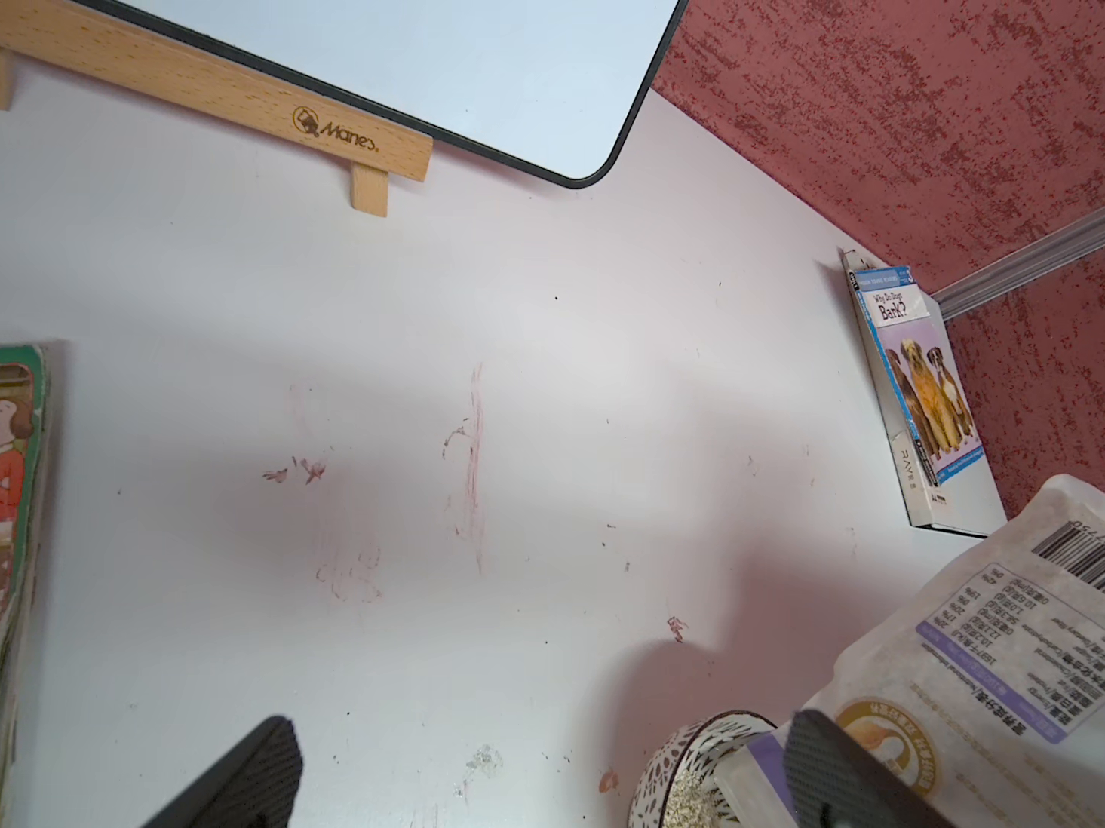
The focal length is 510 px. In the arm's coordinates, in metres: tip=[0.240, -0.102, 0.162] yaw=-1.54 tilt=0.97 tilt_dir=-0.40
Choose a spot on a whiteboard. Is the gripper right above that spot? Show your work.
Whiteboard: at (515, 80)
Going straight down, the gripper lands at: (357, 697)
Offset right in the image: about 0.024 m
Offset up in the image: about 0.271 m
Image right, in the arm's axes = (cos(yaw), sin(yaw)) = (cos(-1.54), sin(-1.54)) = (0.031, -1.000)
Image up, in the arm's axes = (-sin(yaw), cos(yaw)) = (1.000, 0.031)
Move = offset right * image right + offset up * image up = 0.024 * (0.031, -1.000) + 0.271 * (1.000, 0.031) = (0.272, -0.016) m
New position = tip + move = (0.240, -0.102) + (0.272, -0.016) = (0.512, -0.118) m
Distance to move = sqrt(0.272^2 + (-0.016)^2) = 0.272 m
Lined up (within 0.02 m)? 0.272 >= 0.02, so no
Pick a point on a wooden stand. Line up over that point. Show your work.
Wooden stand: at (58, 32)
Going straight down, the gripper lands at: (357, 697)
Offset right in the image: about -0.143 m
Offset up in the image: about 0.209 m
Image right, in the arm's axes = (cos(yaw), sin(yaw)) = (cos(-1.54), sin(-1.54)) = (0.031, -1.000)
Image up, in the arm's axes = (-sin(yaw), cos(yaw)) = (1.000, 0.031)
Move = offset right * image right + offset up * image up = -0.143 * (0.031, -1.000) + 0.209 * (1.000, 0.031) = (0.205, 0.149) m
New position = tip + move = (0.240, -0.102) + (0.205, 0.149) = (0.445, 0.047) m
Distance to move = sqrt(0.205^2 + 0.149^2) = 0.253 m
Lined up already (within 0.02 m)? 0.253 >= 0.02, so no
